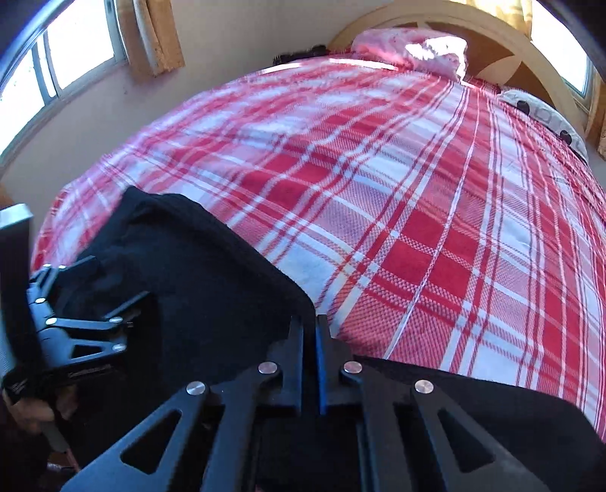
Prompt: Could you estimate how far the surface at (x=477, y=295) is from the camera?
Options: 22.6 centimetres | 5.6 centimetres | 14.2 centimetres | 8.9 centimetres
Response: 14.2 centimetres

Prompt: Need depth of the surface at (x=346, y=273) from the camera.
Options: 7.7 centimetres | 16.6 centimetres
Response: 16.6 centimetres

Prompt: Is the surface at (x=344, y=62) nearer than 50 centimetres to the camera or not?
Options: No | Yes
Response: No

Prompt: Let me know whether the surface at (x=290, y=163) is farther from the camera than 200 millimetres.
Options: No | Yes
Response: Yes

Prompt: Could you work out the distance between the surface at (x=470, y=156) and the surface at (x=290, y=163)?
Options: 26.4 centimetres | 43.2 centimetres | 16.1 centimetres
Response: 26.4 centimetres

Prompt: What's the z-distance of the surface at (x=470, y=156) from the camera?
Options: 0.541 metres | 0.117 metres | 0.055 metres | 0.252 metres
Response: 0.252 metres

